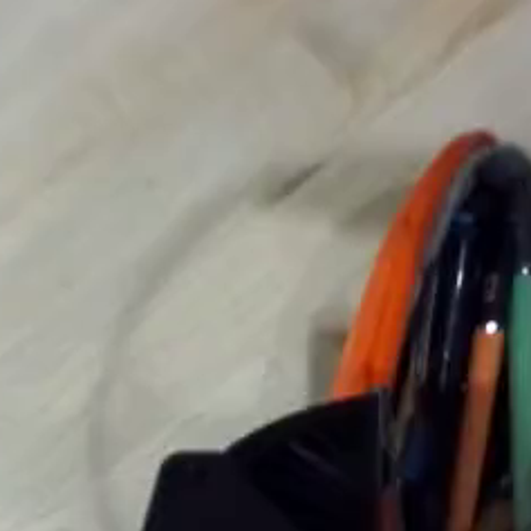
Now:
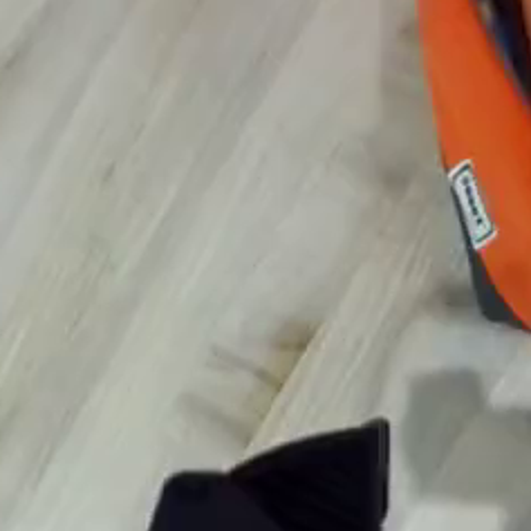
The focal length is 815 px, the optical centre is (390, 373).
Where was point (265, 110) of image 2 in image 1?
[120, 344]
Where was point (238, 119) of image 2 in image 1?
[83, 340]
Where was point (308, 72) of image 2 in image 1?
[189, 323]
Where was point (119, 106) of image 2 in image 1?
out of view
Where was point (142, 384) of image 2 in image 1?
out of view
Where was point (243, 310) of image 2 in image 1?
out of view
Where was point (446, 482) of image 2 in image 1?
out of view
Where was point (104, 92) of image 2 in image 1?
out of view
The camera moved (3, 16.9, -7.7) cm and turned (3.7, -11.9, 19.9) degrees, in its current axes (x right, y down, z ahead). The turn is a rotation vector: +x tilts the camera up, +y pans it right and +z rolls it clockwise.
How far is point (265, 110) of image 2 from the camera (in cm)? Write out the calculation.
Same point in image 1: (120, 344)
Lens distortion: small
Without the rotation = (120, 344) rotated by (-3.7, 11.9, -19.9) degrees = (309, 457)
Disparity in y = 457 - 110 = 347 px
Pixels from centre = 457 - 373 = 84 px
Depth = (focal length * move down - pixels from centre * move ahead) / disparity = (815 * 16.9 - 84 * (-7.7)) / 347 = (13773.5 - (-646.8)) / 347 = 14420.3 / 347 = 41.6 cm
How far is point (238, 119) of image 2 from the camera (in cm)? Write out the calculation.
Same point in image 1: (83, 340)
Lens distortion: small
Without the rotation = (83, 340) rotated by (-3.7, 11.9, -19.9) degrees = (276, 465)
Disparity in y = 465 - 119 = 346 px
Pixels from centre = 465 - 373 = 92 px
Depth = (focal length * move down - pixels from centre * move ahead) / disparity = (815 * 16.9 - 92 * (-7.7)) / 346 = (13773.5 - (-708.4)) / 346 = 14481.9 / 346 = 41.9 cm
